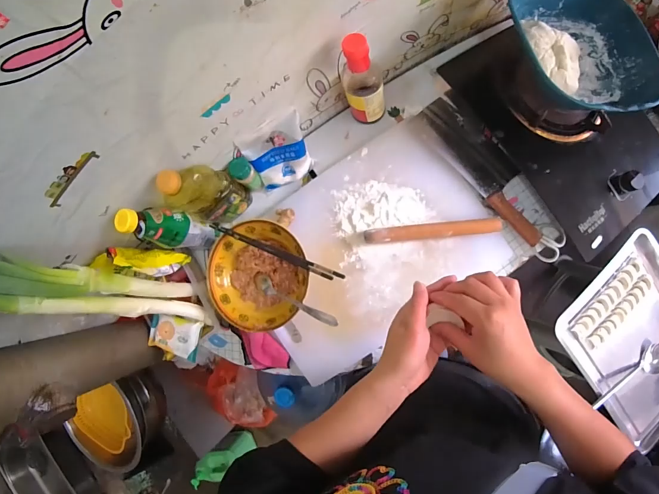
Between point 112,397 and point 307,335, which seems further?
point 112,397

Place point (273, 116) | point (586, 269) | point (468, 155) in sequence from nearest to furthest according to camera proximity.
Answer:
point (273, 116), point (468, 155), point (586, 269)

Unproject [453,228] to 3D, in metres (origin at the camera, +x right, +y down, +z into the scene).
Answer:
(0.206, -0.031, 0.587)

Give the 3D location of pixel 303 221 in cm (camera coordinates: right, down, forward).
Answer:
(-4.9, -4.7, 67.7)

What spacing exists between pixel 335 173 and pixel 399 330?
0.38 m

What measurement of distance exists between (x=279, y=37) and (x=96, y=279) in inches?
15.95

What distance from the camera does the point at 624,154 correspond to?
18.81 inches

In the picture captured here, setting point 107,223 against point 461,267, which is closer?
point 107,223

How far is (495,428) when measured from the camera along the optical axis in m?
0.33

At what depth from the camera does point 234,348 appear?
0.70 m

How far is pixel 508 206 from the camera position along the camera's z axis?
579 mm

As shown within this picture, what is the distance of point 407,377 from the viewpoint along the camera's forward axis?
1.128 feet

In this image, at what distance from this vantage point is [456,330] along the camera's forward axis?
357 millimetres

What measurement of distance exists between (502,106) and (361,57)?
26.2cm

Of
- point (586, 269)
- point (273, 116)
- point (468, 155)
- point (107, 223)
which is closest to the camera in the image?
point (107, 223)

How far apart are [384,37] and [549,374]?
534 mm

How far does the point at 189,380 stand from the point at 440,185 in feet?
3.59

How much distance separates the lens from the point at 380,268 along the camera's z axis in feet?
2.08

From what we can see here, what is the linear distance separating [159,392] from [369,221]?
818 millimetres

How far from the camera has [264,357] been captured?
26.12 inches

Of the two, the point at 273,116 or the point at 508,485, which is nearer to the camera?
the point at 508,485

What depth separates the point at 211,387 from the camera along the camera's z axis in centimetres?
111.2

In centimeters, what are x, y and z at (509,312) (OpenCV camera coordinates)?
(17.7, 6.5, 32.7)
